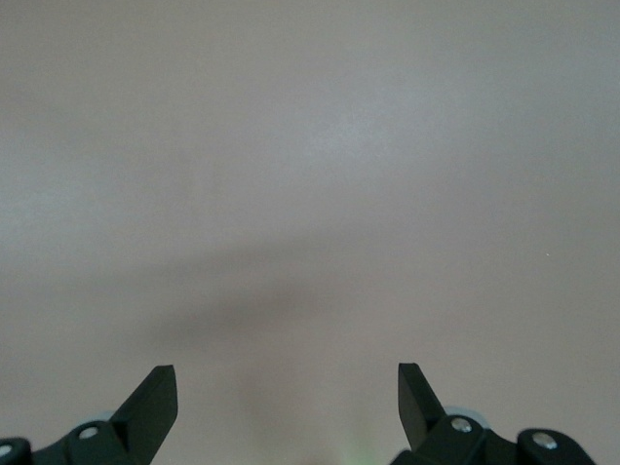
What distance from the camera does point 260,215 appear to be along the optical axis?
2.125 ft

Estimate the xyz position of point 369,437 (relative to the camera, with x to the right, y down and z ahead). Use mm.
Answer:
(112, 382, 698)

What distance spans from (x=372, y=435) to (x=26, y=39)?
906mm

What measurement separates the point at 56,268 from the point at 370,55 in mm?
654

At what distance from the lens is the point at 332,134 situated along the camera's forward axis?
24.86 inches

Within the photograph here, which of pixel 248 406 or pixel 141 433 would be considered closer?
pixel 141 433

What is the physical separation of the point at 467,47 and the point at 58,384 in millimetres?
929

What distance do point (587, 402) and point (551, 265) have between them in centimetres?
27.0

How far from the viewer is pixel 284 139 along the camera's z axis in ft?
2.080

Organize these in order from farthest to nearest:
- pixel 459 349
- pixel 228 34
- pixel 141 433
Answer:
1. pixel 459 349
2. pixel 228 34
3. pixel 141 433

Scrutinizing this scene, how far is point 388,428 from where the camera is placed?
69.5 cm

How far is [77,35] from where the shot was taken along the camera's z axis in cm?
61.1

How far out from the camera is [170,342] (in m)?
0.678

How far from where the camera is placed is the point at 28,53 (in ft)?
2.019

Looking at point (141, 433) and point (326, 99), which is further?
point (326, 99)

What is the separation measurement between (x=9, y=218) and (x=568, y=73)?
3.203 ft

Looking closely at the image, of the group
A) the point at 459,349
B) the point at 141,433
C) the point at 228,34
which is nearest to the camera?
the point at 141,433

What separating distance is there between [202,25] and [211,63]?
6.0cm

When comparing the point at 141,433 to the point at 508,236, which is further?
the point at 508,236

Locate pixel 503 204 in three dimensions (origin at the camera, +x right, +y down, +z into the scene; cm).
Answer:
(32.9, -4.8, 63.6)

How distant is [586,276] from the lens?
650 millimetres

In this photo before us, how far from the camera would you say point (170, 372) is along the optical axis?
0.153 m

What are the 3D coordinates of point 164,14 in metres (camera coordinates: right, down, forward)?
(-0.235, -0.353, 0.605)
